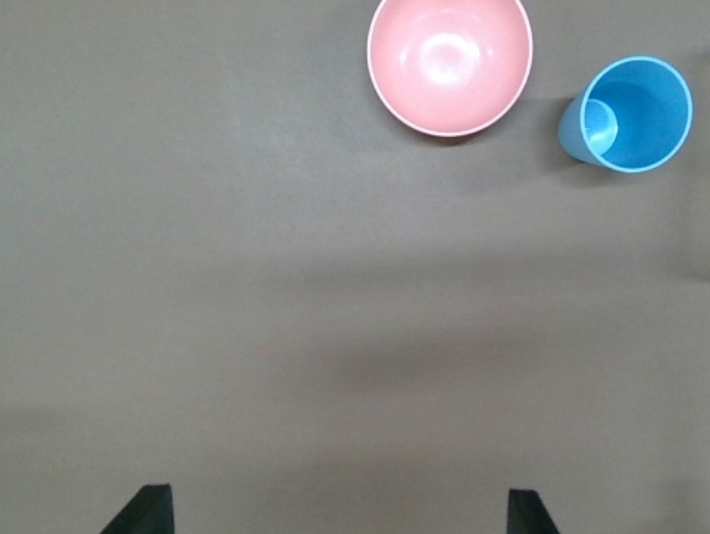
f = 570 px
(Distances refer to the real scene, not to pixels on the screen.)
how far is it the point at 247,319 to the point at 235,130
Answer: It's about 18.0 cm.
Estimate depth: the pink bowl.
Answer: Roughly 50.4 cm.
Find the blue cup and give the pixel.
Answer: 632,115
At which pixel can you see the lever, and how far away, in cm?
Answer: I don't see the lever anywhere in the frame.
